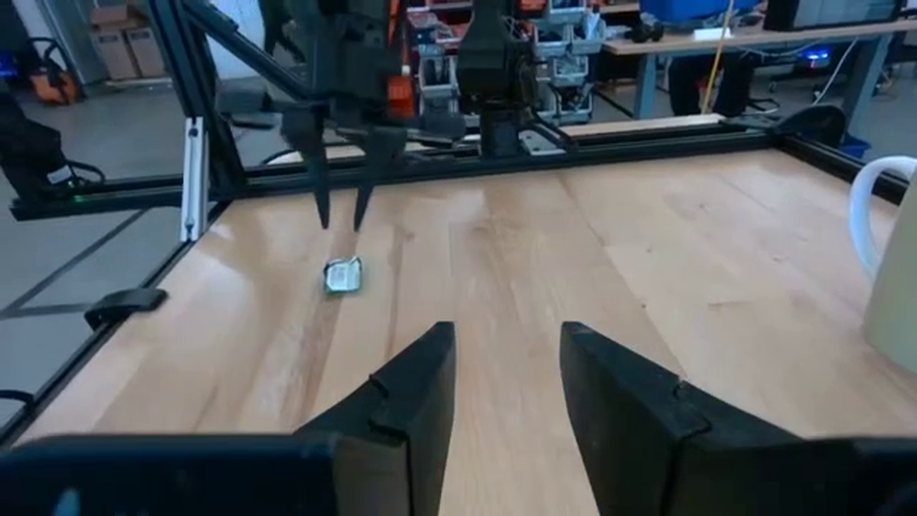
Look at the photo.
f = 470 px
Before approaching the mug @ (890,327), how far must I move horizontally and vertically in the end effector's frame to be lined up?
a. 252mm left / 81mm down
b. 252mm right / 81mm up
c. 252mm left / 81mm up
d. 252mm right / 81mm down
d. 252mm right / 81mm down
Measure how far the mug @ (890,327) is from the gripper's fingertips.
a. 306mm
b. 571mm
a. 306mm
